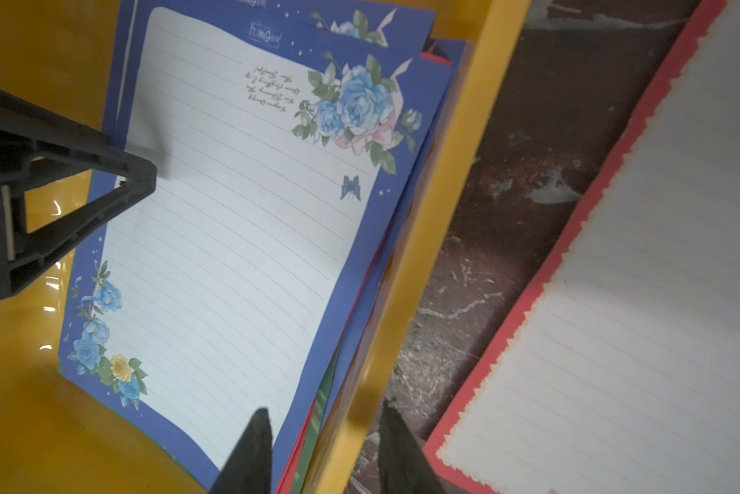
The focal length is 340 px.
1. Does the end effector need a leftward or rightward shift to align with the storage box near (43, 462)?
left
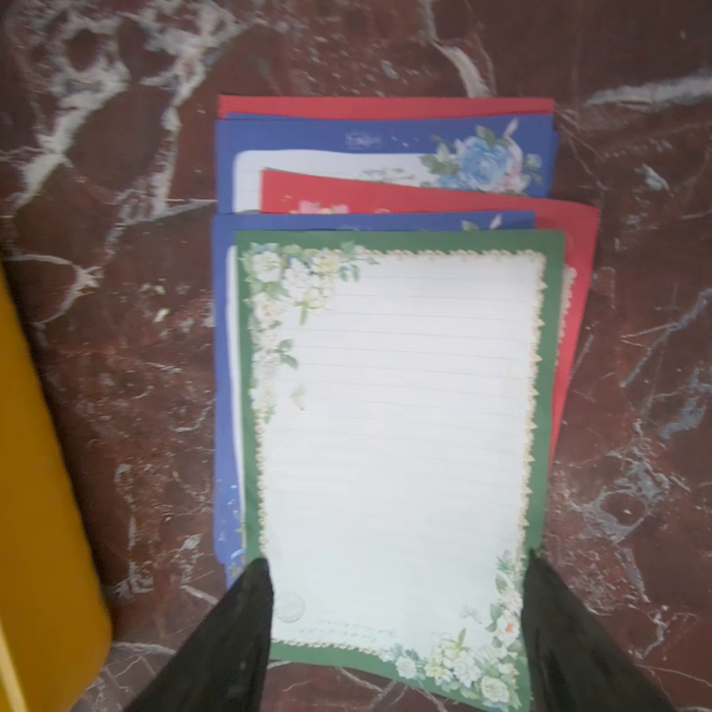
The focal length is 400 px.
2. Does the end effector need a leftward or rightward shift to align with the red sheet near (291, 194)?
left
